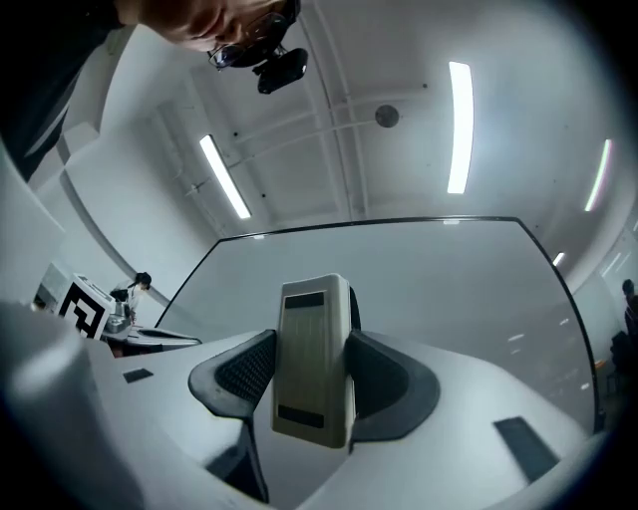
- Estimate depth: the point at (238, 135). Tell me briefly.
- Maybe 1.75 meters.
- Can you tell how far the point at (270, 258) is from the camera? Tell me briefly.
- It's roughly 0.46 meters from the lens.
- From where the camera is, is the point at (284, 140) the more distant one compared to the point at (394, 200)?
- No.
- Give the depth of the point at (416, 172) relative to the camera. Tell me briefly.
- The camera is 1.76 meters from the point at (416, 172).
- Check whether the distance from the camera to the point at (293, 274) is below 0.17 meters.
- No.
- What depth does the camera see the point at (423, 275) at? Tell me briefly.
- 0.27 meters, roughly.
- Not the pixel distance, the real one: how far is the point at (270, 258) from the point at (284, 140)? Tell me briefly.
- About 2.03 meters apart.
